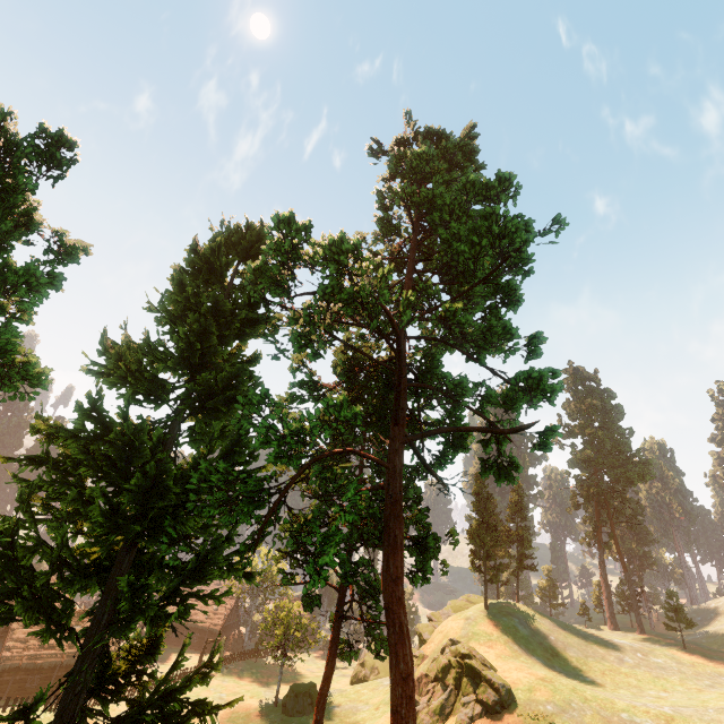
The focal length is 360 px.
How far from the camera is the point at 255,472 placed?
14727mm

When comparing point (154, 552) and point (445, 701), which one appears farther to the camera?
point (445, 701)

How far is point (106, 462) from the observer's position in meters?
12.8

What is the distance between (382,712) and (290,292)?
43738 mm

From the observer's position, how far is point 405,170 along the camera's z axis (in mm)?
21844

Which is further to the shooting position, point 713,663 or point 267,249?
point 713,663

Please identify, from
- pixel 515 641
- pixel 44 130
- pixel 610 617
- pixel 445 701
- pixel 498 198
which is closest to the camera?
pixel 44 130

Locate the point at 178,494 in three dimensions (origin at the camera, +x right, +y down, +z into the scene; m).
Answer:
(-6.26, 4.52, 12.32)

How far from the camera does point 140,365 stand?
14938mm

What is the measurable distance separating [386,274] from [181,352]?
908cm

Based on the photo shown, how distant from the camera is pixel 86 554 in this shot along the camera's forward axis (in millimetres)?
15031

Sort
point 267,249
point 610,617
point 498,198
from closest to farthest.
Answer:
point 267,249 < point 498,198 < point 610,617

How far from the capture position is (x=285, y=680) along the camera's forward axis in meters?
52.1

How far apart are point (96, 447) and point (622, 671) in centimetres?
5280

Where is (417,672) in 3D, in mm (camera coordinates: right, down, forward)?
(6013, 33347, 38875)

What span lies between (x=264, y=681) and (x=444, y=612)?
2764 centimetres

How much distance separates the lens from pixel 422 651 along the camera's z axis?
1644 inches

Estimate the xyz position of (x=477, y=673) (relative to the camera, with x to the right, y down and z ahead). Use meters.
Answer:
(9.54, 25.65, 29.80)

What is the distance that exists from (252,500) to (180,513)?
2.30m

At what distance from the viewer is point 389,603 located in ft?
38.8

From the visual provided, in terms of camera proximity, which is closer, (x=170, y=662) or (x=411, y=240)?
(x=411, y=240)

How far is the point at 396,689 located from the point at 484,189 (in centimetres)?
1941

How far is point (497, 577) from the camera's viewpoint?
154ft
